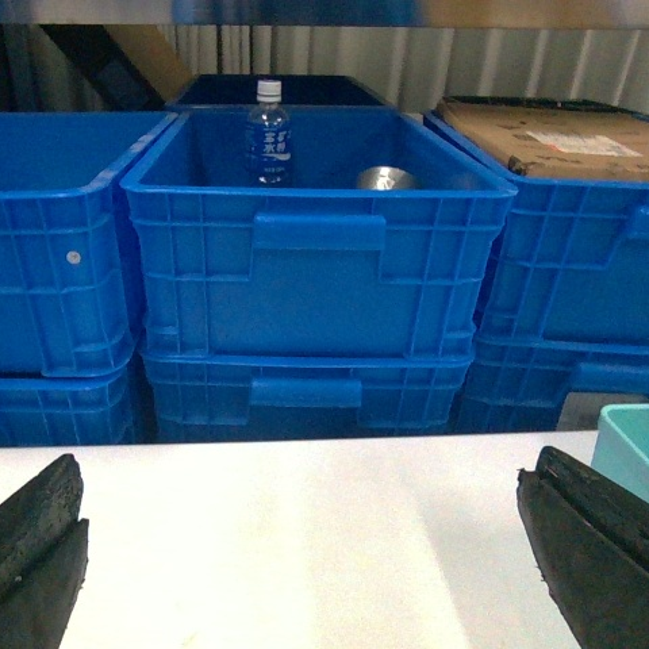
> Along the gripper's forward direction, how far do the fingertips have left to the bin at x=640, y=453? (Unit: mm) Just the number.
166
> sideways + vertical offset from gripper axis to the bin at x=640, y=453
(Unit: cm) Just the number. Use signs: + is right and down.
(21.7, 15.3)
